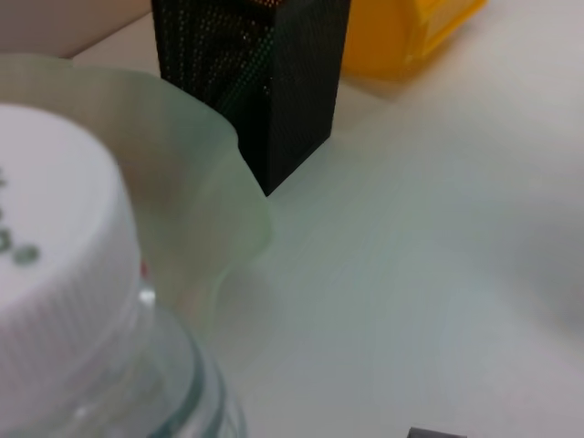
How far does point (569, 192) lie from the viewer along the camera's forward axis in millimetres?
325

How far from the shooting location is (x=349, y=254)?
0.931ft

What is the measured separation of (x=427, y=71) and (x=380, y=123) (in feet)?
0.248

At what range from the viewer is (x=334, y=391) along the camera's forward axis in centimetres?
23.3

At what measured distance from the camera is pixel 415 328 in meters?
0.256

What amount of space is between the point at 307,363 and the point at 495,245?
0.124 m

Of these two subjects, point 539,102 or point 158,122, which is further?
point 539,102

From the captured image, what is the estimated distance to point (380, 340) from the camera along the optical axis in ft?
0.821

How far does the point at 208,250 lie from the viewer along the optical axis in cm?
25.6

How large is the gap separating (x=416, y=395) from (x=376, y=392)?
0.017 meters

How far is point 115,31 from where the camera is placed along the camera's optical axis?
0.426m

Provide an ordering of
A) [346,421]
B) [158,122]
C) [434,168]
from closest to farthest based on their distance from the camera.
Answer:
1. [346,421]
2. [158,122]
3. [434,168]

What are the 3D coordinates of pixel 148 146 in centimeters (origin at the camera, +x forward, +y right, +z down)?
(28.1, -6.9, -3.8)

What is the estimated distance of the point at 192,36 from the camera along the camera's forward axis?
26.1 cm

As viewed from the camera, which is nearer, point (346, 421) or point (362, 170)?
point (346, 421)

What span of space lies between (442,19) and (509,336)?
0.217 metres

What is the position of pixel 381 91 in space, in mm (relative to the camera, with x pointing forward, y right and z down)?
(385, 66, -90)

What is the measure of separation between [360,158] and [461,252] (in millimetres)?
85

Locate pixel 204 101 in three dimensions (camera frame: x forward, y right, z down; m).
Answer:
(0.284, -0.041, -0.061)

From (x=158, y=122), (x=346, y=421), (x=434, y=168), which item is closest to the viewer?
(x=346, y=421)

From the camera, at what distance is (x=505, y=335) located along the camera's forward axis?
25.6cm

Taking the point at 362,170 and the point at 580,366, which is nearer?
the point at 580,366

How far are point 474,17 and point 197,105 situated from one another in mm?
303
